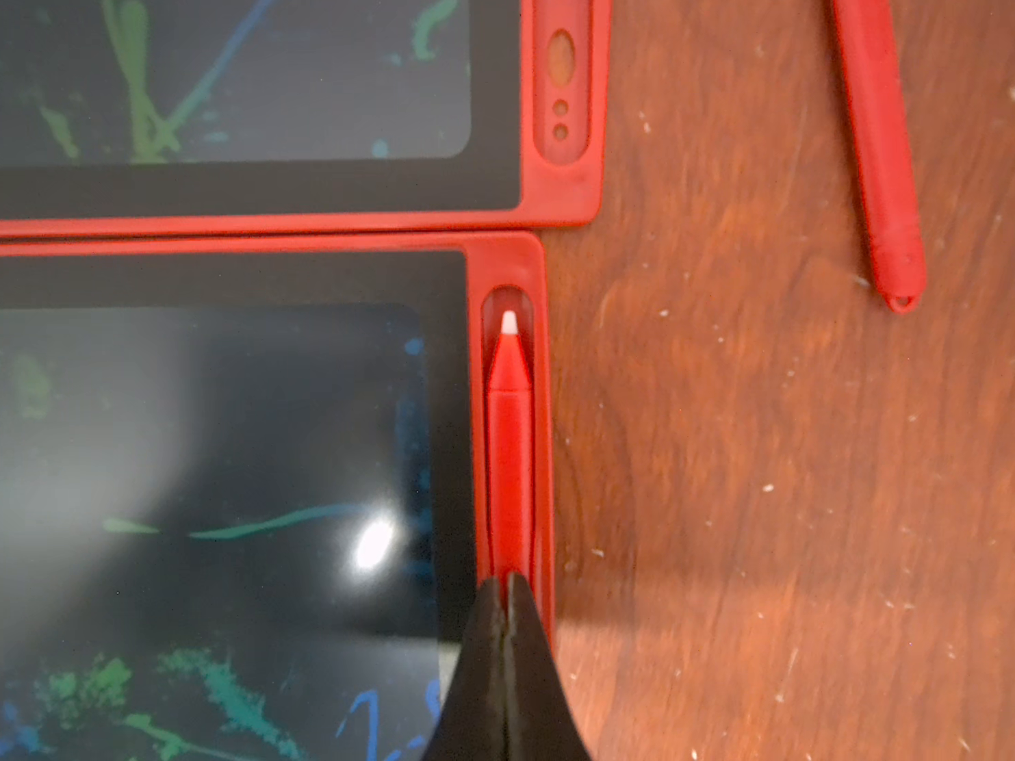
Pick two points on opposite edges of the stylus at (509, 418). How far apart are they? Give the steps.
Actual size ≈ 4.9 cm
Opposite edges: (507, 311), (512, 570)
Size in the image = sqrt((512 - 507)^2 + (570 - 311)^2) = 259 px
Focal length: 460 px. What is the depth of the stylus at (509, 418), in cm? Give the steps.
Distance from the camera = focal length * actual size / size in the image = 460 * 4.9 / 259 = 8.7 cm
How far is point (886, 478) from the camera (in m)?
0.095
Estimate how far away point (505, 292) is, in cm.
9.0
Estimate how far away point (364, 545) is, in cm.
9.8
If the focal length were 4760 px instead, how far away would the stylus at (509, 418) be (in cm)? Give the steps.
Distance from the camera = focal length * actual size / size in the image = 4760 * 4.9 / 259 = 90.1 cm
